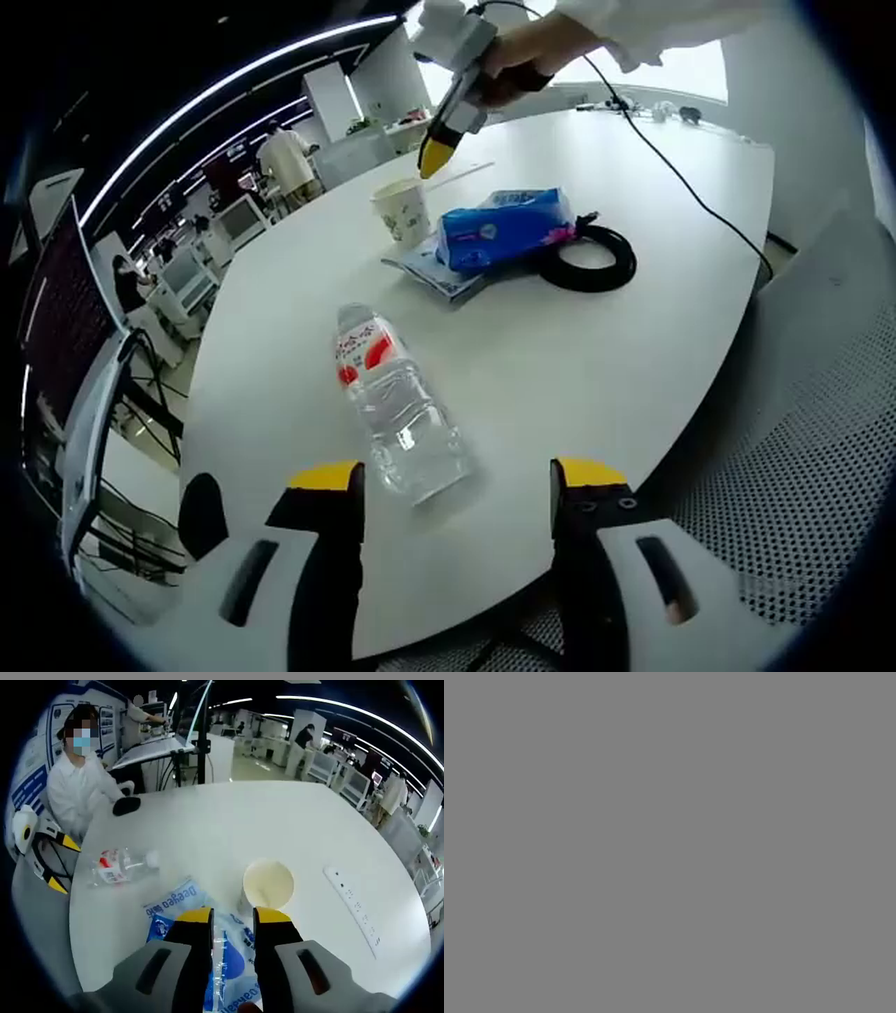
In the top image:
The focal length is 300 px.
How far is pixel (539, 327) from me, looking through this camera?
230 millimeters
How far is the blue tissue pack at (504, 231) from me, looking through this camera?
295 millimeters
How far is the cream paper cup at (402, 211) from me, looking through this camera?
341 millimeters
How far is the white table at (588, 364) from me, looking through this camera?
194 millimeters
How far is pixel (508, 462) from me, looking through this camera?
163 millimeters
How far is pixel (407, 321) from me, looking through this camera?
279 millimeters
